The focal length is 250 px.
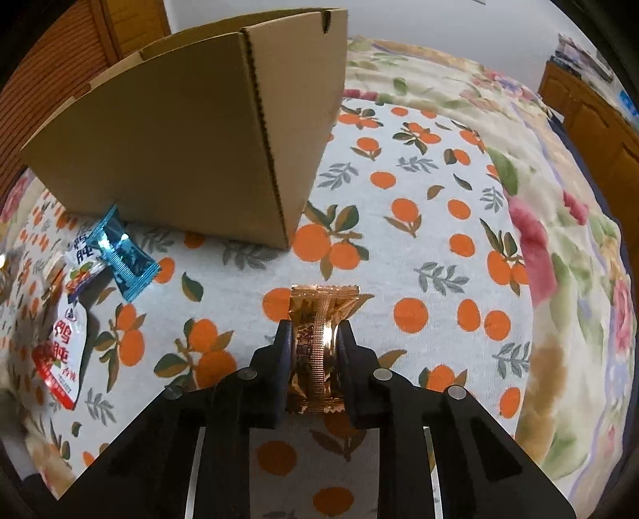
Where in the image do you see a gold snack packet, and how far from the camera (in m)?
[319,303], 0.127 m

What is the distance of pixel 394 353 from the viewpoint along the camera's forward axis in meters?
0.12

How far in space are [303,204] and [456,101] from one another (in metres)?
0.40

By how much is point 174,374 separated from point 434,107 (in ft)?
1.46

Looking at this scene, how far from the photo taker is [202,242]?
0.16 m

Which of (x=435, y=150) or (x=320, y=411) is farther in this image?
(x=435, y=150)

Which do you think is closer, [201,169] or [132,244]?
[201,169]

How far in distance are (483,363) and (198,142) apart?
186 millimetres

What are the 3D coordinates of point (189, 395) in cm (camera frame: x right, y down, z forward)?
(-4.0, 4.3, 6.5)

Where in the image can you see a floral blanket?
(559, 248)

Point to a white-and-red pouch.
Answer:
(62, 343)

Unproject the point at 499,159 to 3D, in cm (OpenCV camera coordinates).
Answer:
(23.4, -13.2, 22.1)

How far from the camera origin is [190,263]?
0.500ft

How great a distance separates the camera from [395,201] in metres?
0.17

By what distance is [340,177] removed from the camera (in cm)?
18.4

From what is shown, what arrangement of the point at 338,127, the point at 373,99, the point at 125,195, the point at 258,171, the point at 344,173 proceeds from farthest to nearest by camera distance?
the point at 373,99 → the point at 338,127 → the point at 344,173 → the point at 125,195 → the point at 258,171

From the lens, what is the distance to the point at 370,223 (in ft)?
0.53

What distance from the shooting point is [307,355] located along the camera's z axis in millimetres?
111

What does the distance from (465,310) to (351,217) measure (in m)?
0.10

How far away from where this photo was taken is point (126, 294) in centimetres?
13.8
